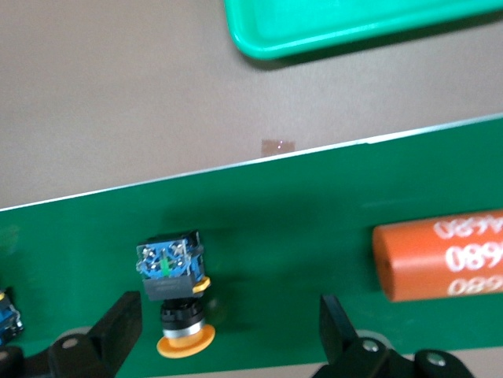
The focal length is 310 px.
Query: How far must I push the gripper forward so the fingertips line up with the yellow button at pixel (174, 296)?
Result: 2.4cm.
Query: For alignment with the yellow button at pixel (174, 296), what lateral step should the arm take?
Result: 3.8cm left.
